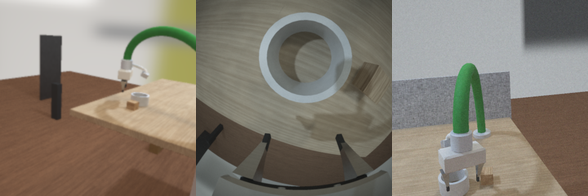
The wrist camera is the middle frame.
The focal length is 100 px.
Cam view up-or-down from the gripper's centerline for the roll of tape: up
axial distance tip to the roll of tape: 4 centimetres
the roll of tape lateral side vs the fingertips: right
